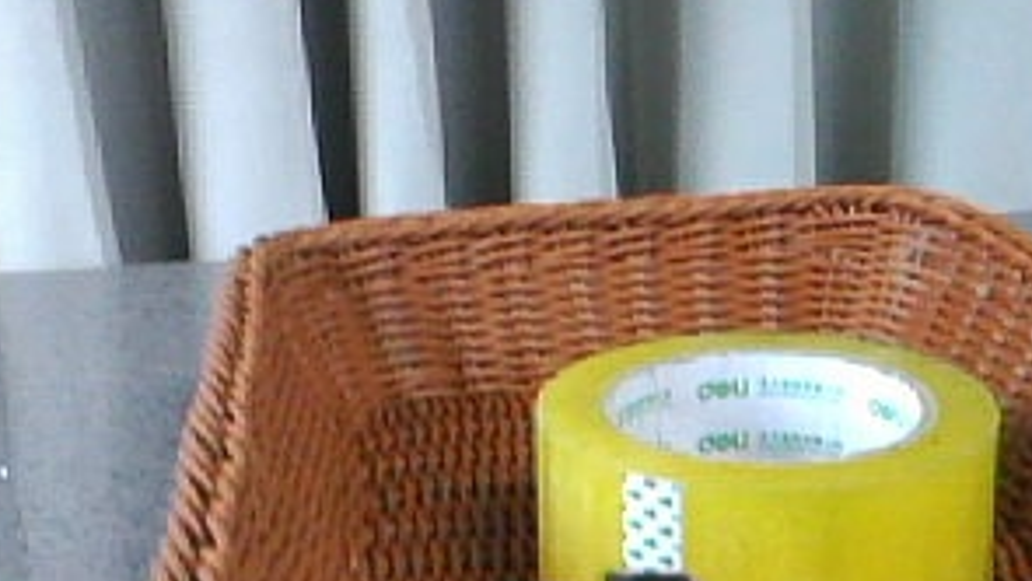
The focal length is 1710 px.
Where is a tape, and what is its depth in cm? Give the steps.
Position in the image: (704, 474)
Edges: (540, 512), (991, 512)
Apparent size = 991 - 540 = 451 px
True size ≈ 10.2 cm
Distance from the camera = focal length · true size / apparent size = 1710 · 10.2 / 451 = 38.7 cm
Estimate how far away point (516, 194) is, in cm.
80.3
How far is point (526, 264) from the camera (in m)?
0.561
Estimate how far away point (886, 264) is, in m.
0.572
